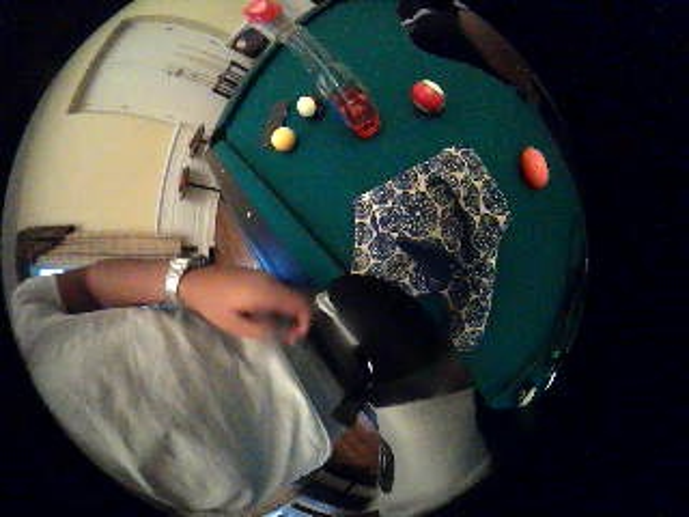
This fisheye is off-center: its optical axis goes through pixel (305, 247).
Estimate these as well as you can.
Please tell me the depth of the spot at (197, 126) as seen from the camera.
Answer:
I'd estimate 67 inches.
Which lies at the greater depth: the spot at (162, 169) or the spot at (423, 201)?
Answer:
That would be the spot at (162, 169).
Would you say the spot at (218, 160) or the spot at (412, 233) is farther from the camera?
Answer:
It would be the spot at (218, 160).
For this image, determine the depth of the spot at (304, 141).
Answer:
Looks like 14 inches.
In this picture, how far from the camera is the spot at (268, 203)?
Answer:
It's roughly 14 inches from the lens.
